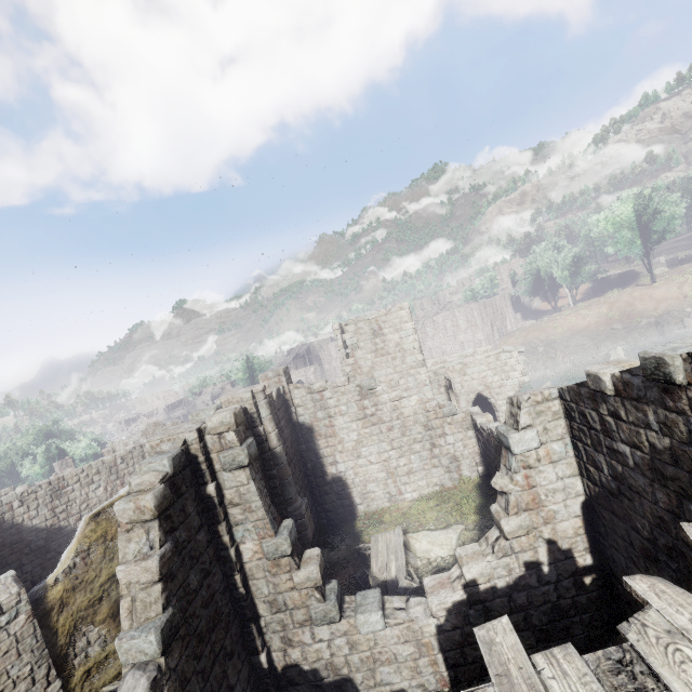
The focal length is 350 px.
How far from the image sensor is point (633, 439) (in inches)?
238

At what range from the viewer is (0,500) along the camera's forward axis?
58.0 ft

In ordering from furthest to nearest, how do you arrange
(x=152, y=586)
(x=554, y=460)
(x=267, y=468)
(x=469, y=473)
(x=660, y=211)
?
(x=660, y=211) → (x=469, y=473) → (x=267, y=468) → (x=554, y=460) → (x=152, y=586)

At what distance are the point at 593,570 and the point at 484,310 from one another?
1749 inches

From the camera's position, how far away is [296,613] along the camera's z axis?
338 inches

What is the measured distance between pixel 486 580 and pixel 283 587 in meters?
4.93

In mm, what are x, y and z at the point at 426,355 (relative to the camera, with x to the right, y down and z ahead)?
(12179, 1390, 52312)

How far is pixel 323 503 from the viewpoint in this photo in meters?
18.0

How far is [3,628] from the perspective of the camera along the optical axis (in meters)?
10.3

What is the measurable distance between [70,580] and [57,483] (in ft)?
33.6

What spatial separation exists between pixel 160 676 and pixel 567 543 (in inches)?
344

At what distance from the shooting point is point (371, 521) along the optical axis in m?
16.9

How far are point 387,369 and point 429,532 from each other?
10344mm

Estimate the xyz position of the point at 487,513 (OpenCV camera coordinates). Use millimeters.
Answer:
(5929, 7020, 14539)

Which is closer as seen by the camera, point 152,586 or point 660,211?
point 152,586

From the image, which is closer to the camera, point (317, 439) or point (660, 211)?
point (317, 439)

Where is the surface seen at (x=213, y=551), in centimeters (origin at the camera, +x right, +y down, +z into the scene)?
(-310, 482, 809)

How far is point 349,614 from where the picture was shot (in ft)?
28.4

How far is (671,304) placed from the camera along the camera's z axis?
40781 mm

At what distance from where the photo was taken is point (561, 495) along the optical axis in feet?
26.9

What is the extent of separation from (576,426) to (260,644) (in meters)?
9.09

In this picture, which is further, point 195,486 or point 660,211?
point 660,211

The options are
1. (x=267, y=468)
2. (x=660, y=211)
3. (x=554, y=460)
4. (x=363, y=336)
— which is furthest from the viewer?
(x=660, y=211)
